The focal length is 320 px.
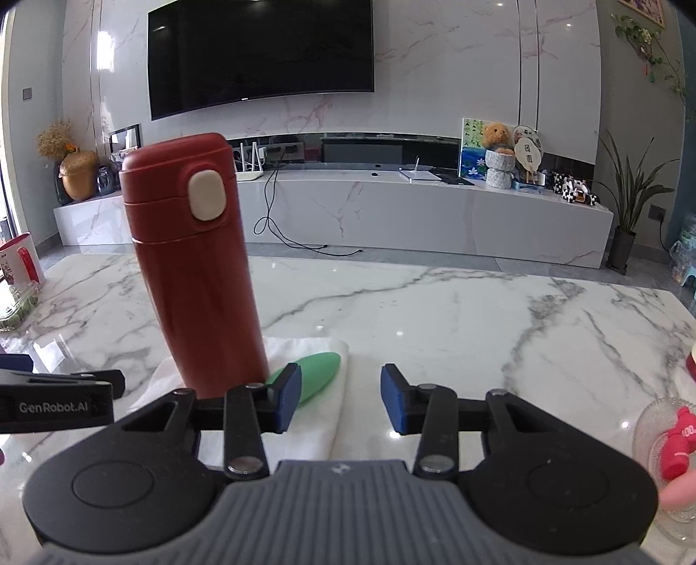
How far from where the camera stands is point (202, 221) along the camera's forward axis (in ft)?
0.46

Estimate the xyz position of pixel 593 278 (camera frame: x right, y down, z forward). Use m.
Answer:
(1.206, -0.072, 1.225)

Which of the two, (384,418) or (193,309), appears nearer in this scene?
(193,309)

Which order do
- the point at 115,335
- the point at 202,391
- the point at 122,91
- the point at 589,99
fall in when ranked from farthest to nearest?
the point at 122,91, the point at 589,99, the point at 115,335, the point at 202,391

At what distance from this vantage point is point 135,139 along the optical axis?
156.5 cm

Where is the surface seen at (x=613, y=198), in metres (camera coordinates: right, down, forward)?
(1.498, -0.526, 1.281)

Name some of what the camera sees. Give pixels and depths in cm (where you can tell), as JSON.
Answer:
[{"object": "cloth", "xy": [305, 430], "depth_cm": 19.8}, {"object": "glass dish", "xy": [647, 434]}]

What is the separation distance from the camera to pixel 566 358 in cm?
25.2

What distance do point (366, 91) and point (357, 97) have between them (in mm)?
98

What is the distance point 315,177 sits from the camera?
1388mm

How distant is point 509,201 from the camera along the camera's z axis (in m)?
1.24

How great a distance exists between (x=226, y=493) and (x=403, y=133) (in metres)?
1.61

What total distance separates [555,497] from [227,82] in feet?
5.76

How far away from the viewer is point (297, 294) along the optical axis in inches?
14.16

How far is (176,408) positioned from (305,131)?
1.63 metres

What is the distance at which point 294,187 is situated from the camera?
4.488ft

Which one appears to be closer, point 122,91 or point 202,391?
point 202,391

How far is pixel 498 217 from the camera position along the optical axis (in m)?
1.29
